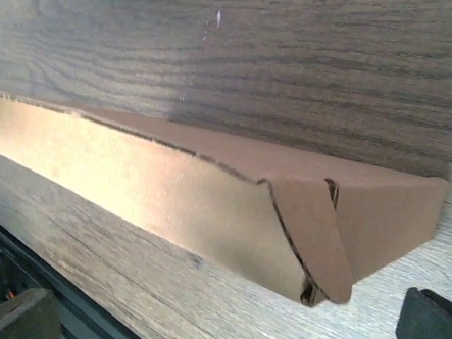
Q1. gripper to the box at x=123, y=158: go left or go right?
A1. left

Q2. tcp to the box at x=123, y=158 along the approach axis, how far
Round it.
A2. 5 centimetres more.

